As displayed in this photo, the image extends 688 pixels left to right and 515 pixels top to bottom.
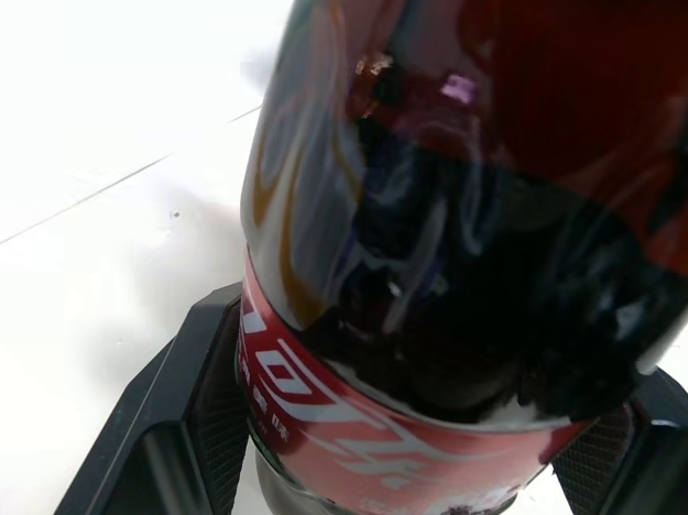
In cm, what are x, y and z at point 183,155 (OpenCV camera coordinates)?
(-8.2, -5.2, 22.0)

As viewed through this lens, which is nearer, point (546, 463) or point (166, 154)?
point (546, 463)

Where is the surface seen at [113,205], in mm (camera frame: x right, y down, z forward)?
(-105, -24, 198)

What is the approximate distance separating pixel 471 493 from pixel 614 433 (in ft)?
0.07

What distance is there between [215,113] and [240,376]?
208 mm

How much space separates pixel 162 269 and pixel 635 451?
171mm

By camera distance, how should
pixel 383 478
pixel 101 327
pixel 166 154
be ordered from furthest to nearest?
pixel 166 154 → pixel 101 327 → pixel 383 478

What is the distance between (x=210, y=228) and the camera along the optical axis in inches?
7.77

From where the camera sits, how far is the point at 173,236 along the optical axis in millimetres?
192

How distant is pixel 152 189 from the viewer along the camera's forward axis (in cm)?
20.5

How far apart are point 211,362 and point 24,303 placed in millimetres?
145

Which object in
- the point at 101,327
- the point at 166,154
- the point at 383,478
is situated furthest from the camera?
the point at 166,154

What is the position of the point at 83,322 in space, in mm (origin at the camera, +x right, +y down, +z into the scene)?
(-99, 25, 165)

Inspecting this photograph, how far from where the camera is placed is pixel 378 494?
6.0cm

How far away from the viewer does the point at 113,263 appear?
0.18 metres

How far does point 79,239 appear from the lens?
185mm

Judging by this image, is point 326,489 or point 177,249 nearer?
point 326,489

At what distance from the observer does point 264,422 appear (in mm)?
64

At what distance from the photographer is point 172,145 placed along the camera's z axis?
0.22 metres

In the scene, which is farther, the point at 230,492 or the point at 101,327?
the point at 101,327

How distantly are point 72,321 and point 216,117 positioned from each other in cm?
13.2

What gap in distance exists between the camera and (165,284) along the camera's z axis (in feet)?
0.59
